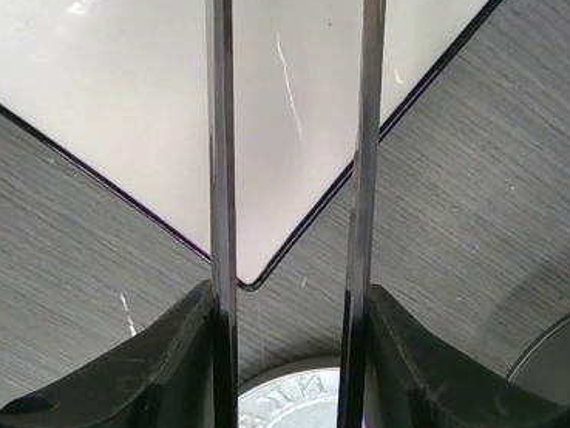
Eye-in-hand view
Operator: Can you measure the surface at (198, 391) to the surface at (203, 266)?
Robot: 13.0 cm
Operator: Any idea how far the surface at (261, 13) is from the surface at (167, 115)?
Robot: 4.4 cm
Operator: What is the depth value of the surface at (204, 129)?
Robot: 19.9 cm
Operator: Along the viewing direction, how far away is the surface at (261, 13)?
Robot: 18.8 cm
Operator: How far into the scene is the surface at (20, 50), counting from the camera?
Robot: 19.4 cm
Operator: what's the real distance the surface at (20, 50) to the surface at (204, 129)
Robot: 6.3 cm
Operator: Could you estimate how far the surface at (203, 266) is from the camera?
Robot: 23.8 cm
